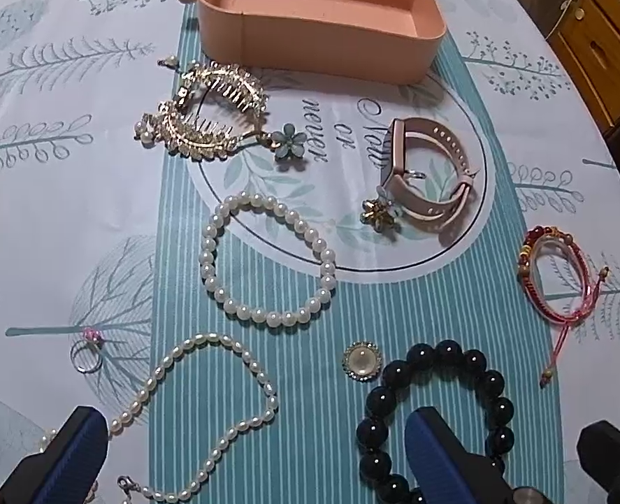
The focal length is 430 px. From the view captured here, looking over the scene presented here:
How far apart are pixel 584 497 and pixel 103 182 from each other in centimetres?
35.4

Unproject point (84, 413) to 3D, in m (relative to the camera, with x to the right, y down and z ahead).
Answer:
(-0.059, 0.042, 0.096)

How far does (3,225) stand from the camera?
21.2 cm

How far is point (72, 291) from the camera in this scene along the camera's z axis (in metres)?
0.20

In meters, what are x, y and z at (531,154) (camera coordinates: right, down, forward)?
(0.170, -0.077, 0.292)

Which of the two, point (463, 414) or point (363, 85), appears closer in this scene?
point (463, 414)

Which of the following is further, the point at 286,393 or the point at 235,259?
the point at 235,259

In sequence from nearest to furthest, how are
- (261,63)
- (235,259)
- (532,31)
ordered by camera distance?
(235,259)
(261,63)
(532,31)

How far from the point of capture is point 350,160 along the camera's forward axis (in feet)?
0.86

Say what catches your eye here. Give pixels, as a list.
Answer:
- pearl bracelet (269,261)
- pearl necklace (213,408)

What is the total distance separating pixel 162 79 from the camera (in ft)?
0.89

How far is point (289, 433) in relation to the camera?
19.1 cm

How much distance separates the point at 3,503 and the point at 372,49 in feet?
0.98

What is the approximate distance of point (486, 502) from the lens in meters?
0.07

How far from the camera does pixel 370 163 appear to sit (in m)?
0.26

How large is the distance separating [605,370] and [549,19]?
1131 millimetres

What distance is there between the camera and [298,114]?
0.27m

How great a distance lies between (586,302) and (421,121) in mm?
163
